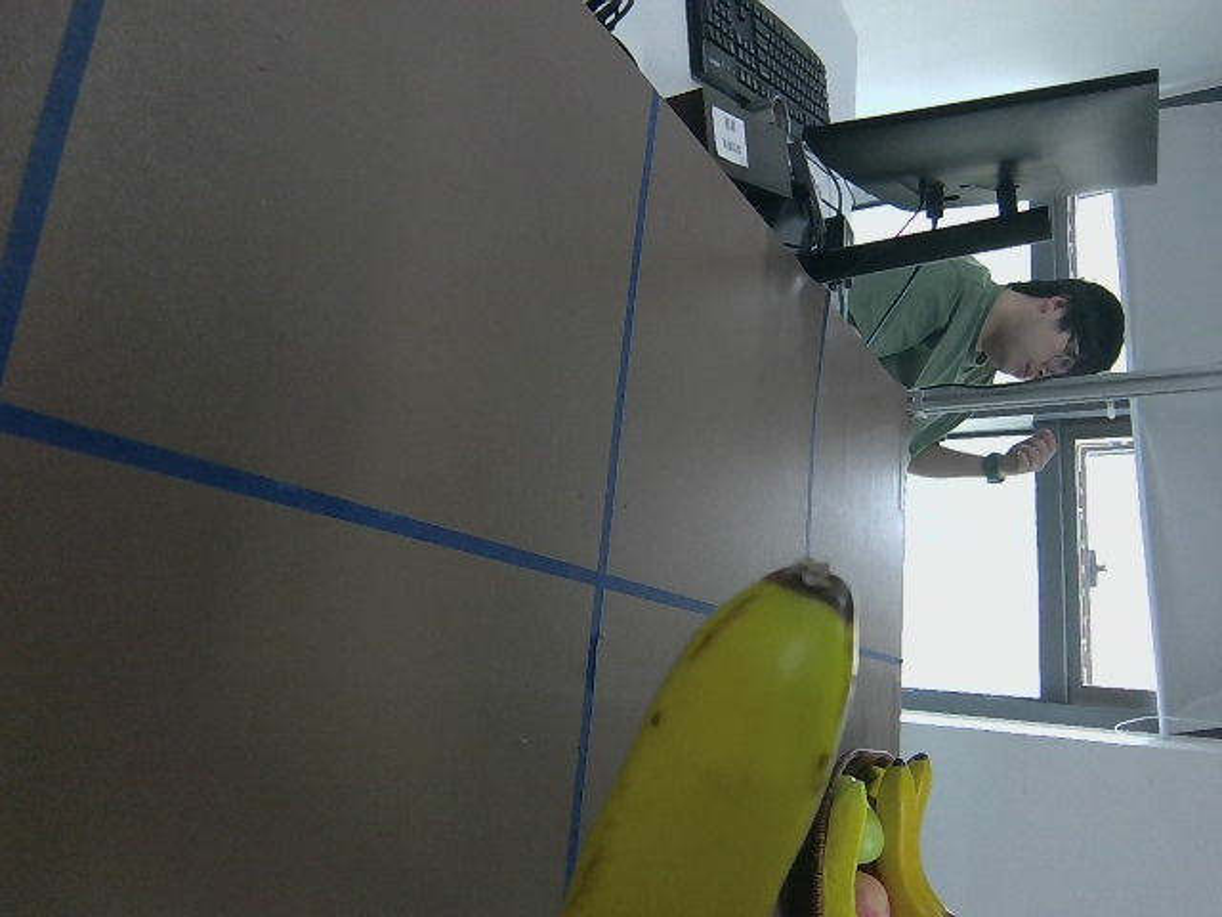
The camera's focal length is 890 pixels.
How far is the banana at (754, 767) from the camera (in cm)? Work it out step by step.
Real size ≈ 3.4 cm
Endpoints: (645, 718), (819, 797)
Apparent size = sqrt((819 - 645)^2 + (797 - 718)^2) = 191 px
Depth = focal length * real size / apparent size = 890 * 3.4 / 191 = 15.8 cm
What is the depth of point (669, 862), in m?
0.16
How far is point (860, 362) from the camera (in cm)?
114.9
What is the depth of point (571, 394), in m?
0.60
